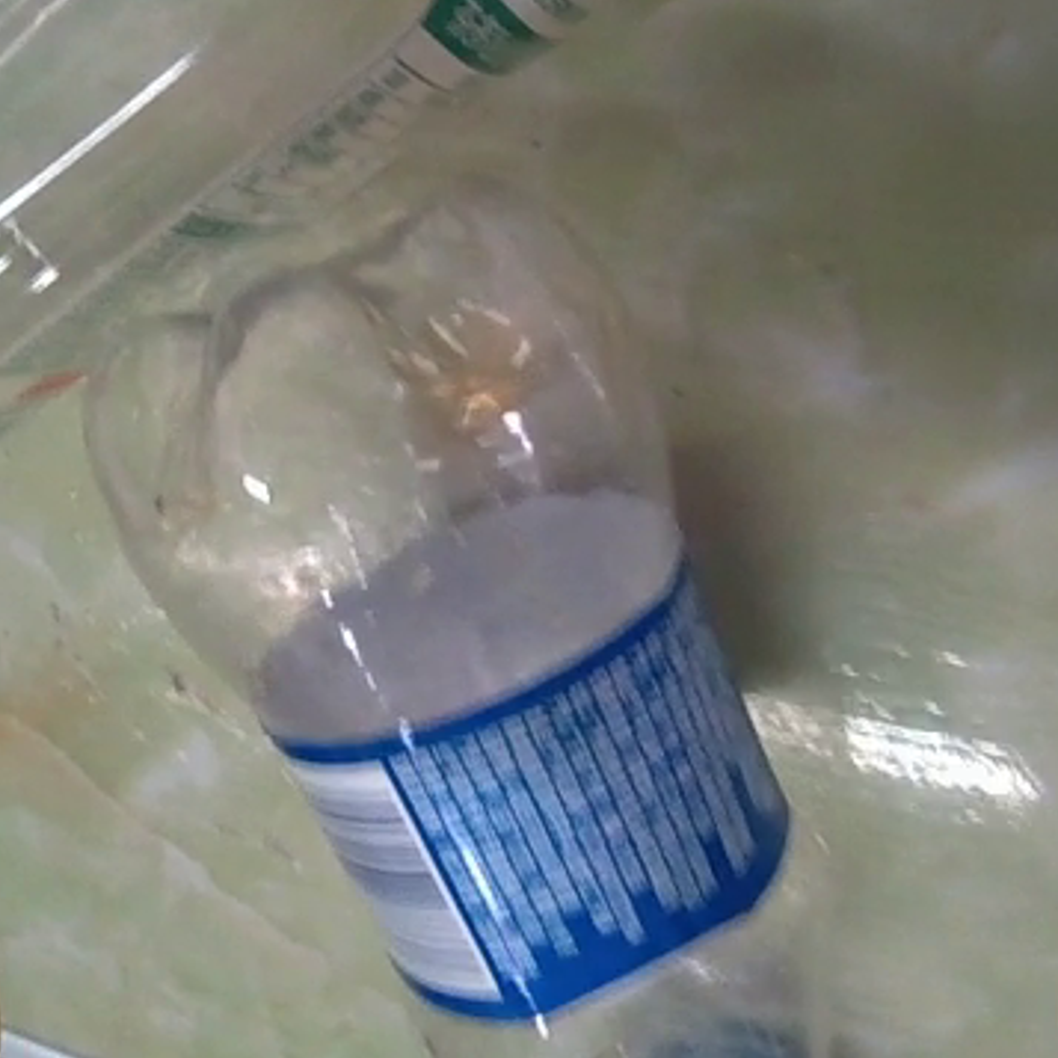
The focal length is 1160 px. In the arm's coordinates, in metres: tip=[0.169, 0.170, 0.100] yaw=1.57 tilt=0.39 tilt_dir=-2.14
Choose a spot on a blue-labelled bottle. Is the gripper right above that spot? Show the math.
Blue-labelled bottle: at (632, 932)
Spot straight below the gripper: (628, 789)
Gap right in the picture ≈ 0.000 m
Gap up in the picture ≈ -0.016 m
Picture right, in the arm's axes = (cos(yaw), sin(yaw)) = (cos(1.57), sin(1.57)) = (0.001, 1.000)
Picture up, in the arm's axes = (-sin(yaw), cos(yaw)) = (-1.000, 0.001)
Move = gap right × picture right + gap up × picture up = 0.000 × (0.001, 1.000) + (-0.016) × (-1.000, 0.001) = (0.016, 0.000) m
Target = tip + move = (0.169, 0.170) + (0.016, 0.000) = (0.185, 0.170) m
Length of the move = √(0.016² + 0.000²) = 0.016 m
Lined up (within 0.02 m)? 0.016 < 0.02, so yes
